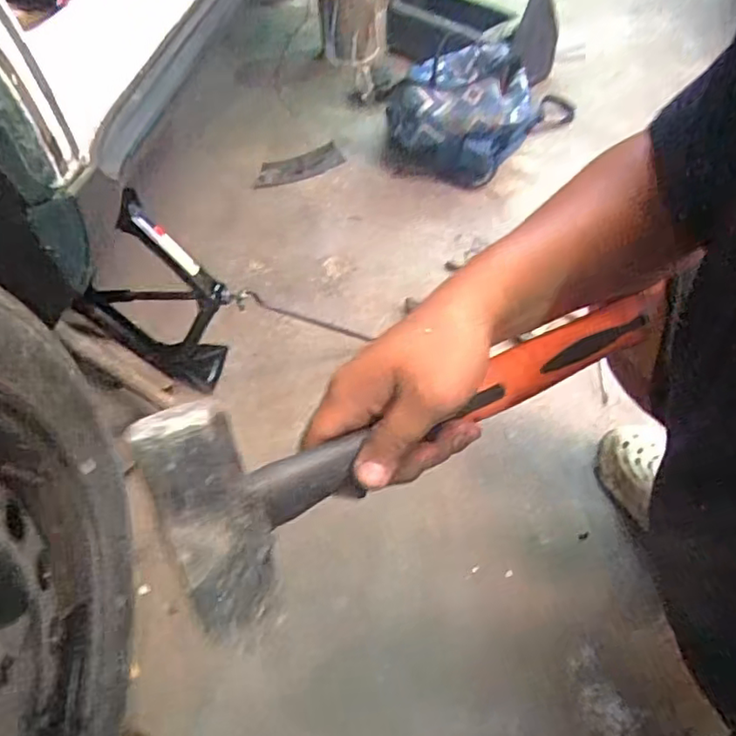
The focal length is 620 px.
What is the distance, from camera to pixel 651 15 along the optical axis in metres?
1.818

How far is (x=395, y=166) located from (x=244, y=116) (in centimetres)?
41.3

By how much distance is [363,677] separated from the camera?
0.772 meters

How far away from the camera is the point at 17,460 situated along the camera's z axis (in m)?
0.543

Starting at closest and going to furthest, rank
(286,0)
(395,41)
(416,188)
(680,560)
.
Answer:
1. (680,560)
2. (416,188)
3. (395,41)
4. (286,0)

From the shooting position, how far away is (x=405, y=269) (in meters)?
1.222

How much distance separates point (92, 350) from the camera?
823 millimetres

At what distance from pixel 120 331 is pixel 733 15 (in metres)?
1.963

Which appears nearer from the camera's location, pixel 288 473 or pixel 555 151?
pixel 288 473

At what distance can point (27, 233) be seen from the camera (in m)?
0.548

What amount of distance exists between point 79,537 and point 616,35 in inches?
72.71

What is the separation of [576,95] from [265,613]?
1704 mm

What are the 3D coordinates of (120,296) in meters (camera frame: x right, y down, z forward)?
(-0.384, -0.112, 0.960)

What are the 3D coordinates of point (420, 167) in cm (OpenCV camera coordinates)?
(12.3, -46.7, 144.4)

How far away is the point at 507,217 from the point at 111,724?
1.127 meters

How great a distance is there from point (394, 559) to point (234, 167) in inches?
37.09

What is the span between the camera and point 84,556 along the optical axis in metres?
0.624

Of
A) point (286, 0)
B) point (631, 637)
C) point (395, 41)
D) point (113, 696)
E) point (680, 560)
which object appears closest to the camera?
point (680, 560)

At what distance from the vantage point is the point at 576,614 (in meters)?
0.803

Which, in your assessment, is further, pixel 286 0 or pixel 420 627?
pixel 286 0

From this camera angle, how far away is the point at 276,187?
1.402 metres

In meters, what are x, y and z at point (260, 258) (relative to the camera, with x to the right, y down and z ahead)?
(-0.220, -0.223, 1.261)
